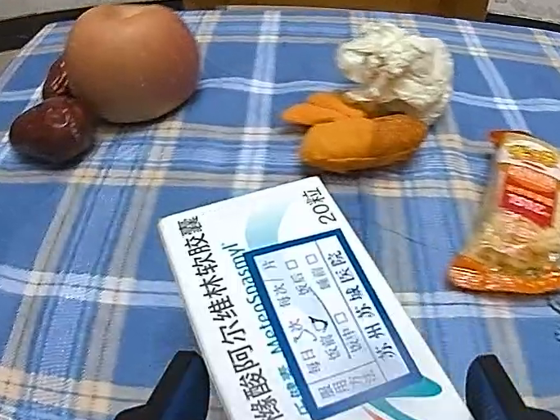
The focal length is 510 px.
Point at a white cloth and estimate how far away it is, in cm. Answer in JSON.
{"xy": [396, 69], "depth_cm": 23.4}
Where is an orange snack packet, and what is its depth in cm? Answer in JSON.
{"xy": [514, 250], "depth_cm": 19.5}
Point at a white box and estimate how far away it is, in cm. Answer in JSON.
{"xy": [337, 401], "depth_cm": 10.6}
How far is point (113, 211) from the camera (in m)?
0.214
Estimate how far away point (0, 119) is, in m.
0.260
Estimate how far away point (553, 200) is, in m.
0.209
